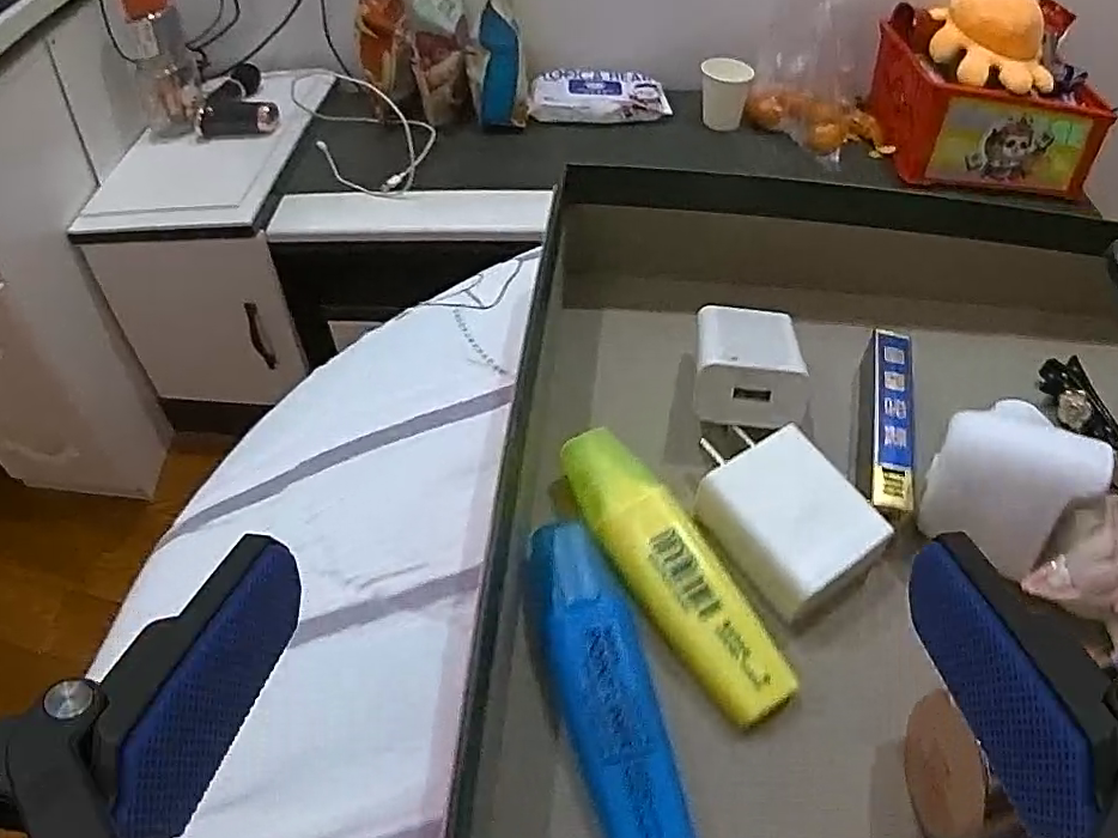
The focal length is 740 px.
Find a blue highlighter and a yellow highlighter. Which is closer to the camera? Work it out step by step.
Blue highlighter: at (599, 681), depth: about 18.1 cm
Yellow highlighter: at (678, 578), depth: about 20.2 cm
Comparison: 18.1 < 20.2
Answer: blue highlighter
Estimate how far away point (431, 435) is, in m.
0.26
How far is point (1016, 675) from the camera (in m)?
0.07
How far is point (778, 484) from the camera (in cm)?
21.6
